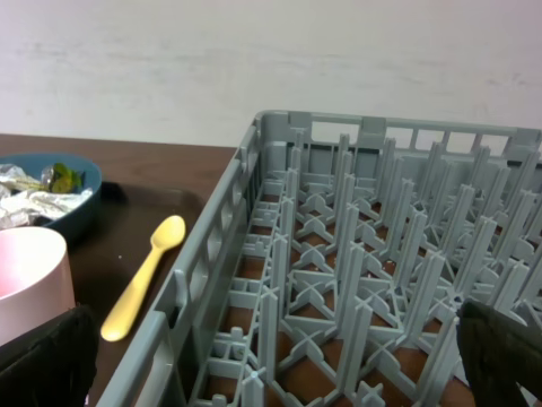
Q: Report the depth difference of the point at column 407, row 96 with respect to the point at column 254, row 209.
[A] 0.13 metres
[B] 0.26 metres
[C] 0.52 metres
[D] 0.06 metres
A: [A]
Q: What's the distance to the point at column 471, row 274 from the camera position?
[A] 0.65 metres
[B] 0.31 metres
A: [B]
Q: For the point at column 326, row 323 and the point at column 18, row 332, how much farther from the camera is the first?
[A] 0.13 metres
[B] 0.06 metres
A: [B]
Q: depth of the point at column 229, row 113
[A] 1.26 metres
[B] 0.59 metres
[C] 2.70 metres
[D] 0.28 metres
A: [B]
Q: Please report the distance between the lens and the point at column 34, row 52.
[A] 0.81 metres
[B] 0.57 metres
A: [B]
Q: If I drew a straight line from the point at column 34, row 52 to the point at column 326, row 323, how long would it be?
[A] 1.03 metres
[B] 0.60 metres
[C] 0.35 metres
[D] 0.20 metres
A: [B]
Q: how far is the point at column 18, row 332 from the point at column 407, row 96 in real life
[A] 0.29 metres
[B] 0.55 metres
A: [B]
